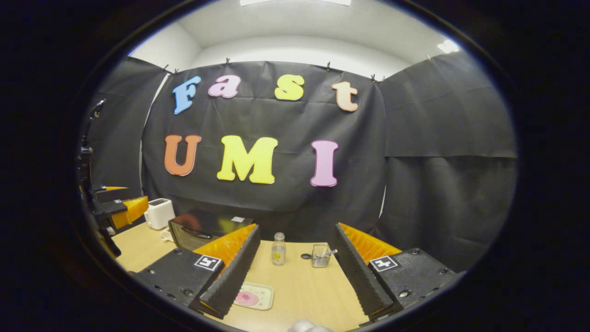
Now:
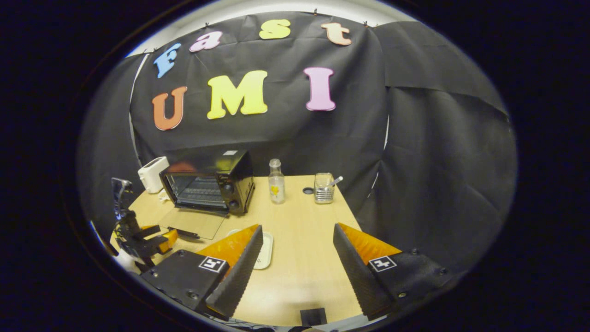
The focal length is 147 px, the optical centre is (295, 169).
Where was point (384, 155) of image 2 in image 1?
[379, 222]
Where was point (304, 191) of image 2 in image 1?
[302, 256]
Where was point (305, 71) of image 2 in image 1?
[312, 144]
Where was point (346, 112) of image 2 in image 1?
[346, 185]
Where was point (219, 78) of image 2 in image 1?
[232, 137]
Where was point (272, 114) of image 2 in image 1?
[278, 186]
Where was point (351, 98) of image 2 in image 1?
[353, 172]
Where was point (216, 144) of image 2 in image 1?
[223, 204]
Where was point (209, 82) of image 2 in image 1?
[223, 139]
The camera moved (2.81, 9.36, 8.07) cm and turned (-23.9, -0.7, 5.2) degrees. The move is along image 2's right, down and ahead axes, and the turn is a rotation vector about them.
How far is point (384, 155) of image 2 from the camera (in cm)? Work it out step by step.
Same point in image 1: (379, 222)
Lens distortion: too large to triangulate
Depth by eye ≈ 79.0 cm
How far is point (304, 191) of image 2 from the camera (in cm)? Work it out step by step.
Same point in image 1: (302, 256)
Lens distortion: too large to triangulate
Depth by eye ≈ 65.4 cm
